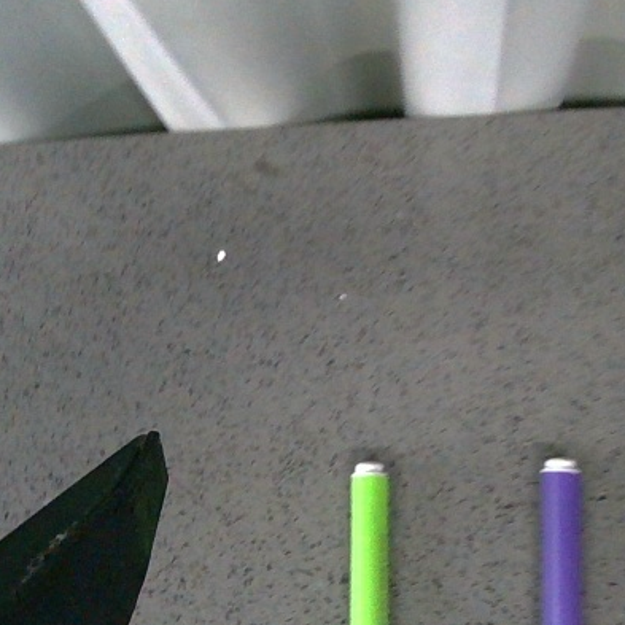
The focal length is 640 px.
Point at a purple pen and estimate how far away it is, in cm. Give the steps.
Pixel: (562, 574)
Endpoints: (542, 579), (583, 578)
Apparent size = √((583 - 542)² + (579 - 578)²) = 41 px
Real size ≈ 1.6 cm
Distance from the camera = focal length × real size / apparent size = 640 × 1.6 / 41 = 25.0 cm
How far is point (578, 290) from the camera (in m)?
0.293
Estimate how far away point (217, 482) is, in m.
0.287
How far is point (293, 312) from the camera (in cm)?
31.0
